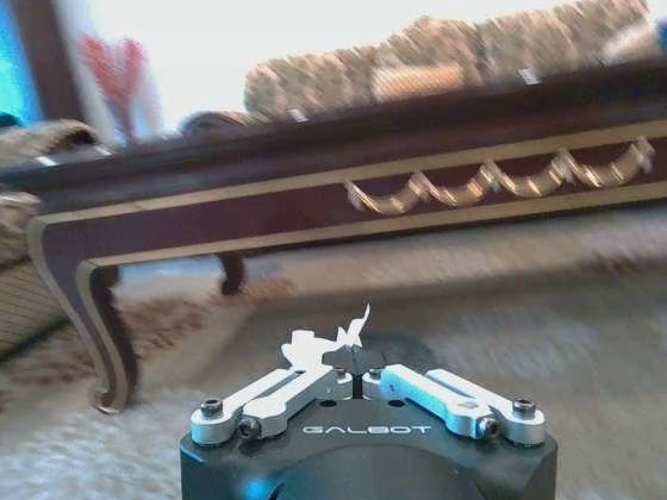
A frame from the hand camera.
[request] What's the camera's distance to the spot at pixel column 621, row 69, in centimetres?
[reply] 65
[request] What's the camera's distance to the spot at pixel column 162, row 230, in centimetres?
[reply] 83
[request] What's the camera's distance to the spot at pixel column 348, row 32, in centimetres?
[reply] 271
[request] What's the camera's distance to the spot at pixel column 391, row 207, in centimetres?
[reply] 77
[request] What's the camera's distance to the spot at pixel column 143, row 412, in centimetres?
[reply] 93
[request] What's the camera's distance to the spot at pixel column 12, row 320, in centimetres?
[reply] 129
